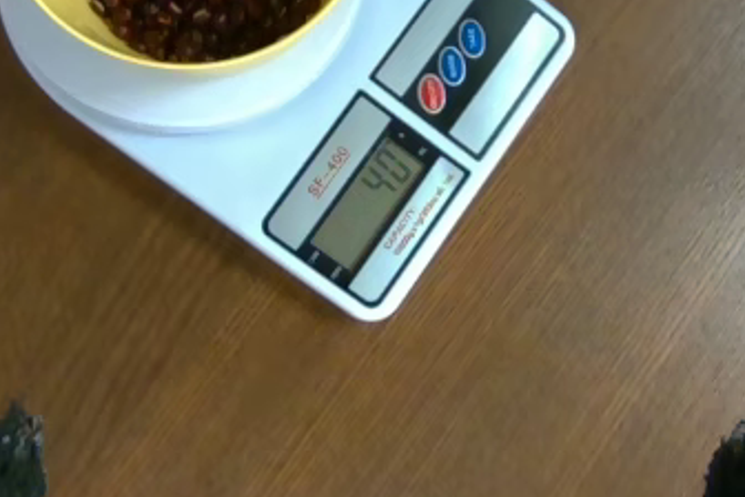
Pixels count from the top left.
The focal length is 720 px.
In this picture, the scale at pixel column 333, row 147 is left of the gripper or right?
left
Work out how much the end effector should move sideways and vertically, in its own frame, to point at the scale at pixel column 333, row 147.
2.1 centimeters to the left / 3.0 centimeters down
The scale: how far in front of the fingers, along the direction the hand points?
roughly 19.4 centimeters
